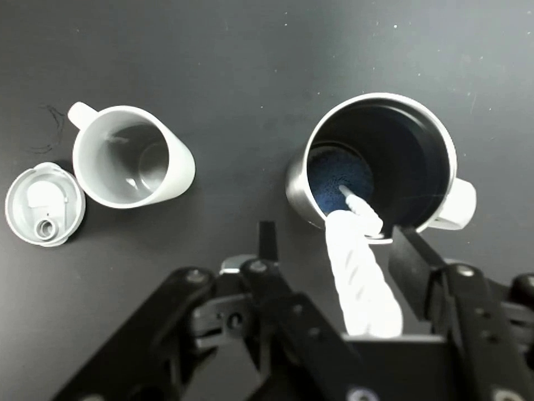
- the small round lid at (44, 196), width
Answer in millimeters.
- 91 mm
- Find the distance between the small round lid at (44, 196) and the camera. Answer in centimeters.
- 46 cm
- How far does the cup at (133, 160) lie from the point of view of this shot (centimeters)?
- 45 cm
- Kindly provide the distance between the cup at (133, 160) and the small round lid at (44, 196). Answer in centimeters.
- 11 cm
